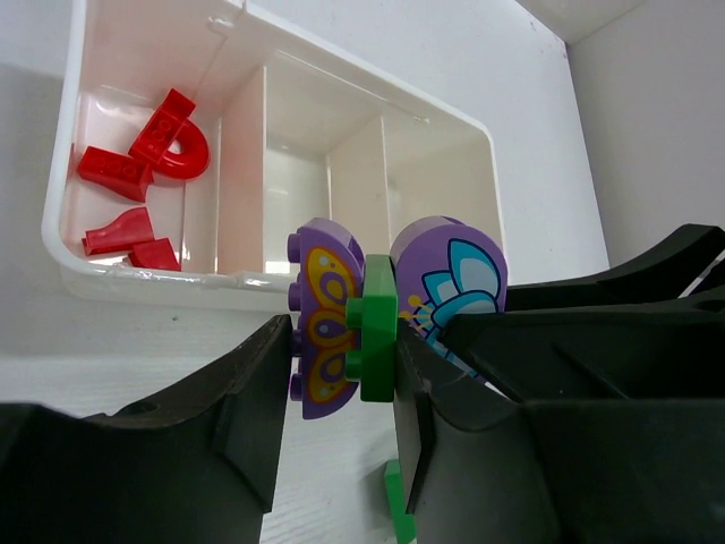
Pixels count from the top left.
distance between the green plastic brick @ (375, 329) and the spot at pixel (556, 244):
51.1 cm.
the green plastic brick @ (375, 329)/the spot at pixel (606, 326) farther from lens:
The spot at pixel (606, 326).
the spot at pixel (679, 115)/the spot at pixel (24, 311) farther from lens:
The spot at pixel (679, 115).
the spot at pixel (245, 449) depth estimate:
8.3 cm.
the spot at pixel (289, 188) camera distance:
31.5 cm.
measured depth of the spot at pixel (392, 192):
38.0 cm.
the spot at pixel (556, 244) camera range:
56.8 cm.
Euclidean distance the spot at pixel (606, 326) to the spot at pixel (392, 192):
25.9 cm.
